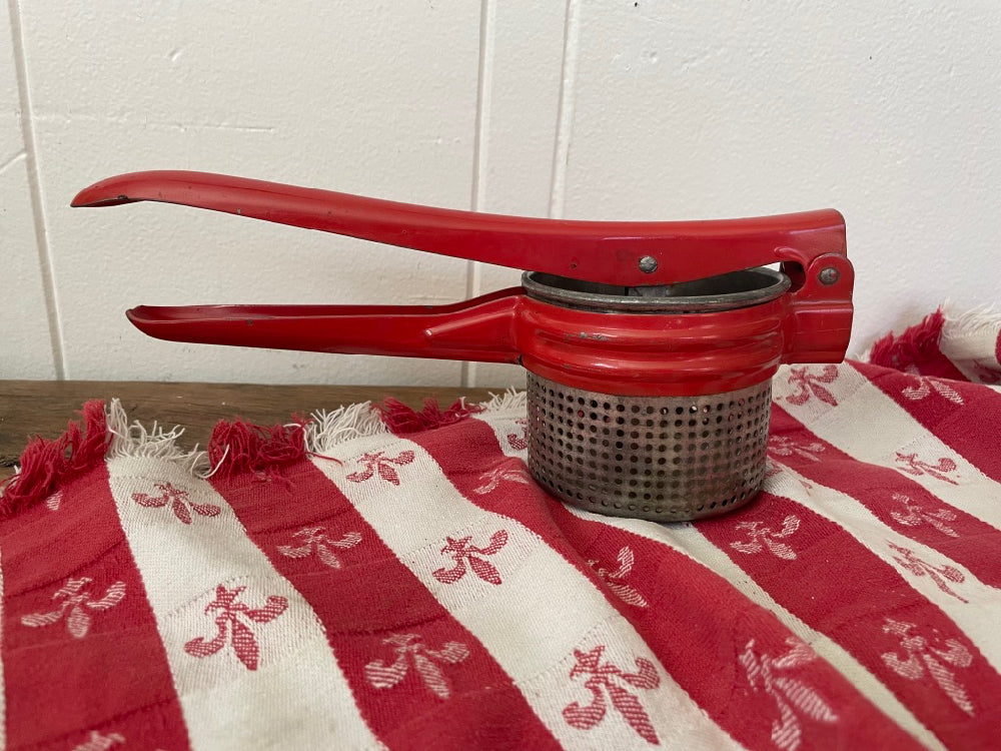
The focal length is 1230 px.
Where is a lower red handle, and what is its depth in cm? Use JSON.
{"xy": [348, 326], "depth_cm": 41.3}
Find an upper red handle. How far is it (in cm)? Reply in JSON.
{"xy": [499, 231], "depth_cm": 39.3}
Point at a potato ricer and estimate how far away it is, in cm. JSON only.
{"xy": [578, 327], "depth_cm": 38.7}
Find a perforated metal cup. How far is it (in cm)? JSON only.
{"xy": [651, 429], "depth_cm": 39.1}
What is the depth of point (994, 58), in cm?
54.4
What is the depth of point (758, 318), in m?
0.387
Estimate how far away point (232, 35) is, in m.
0.483
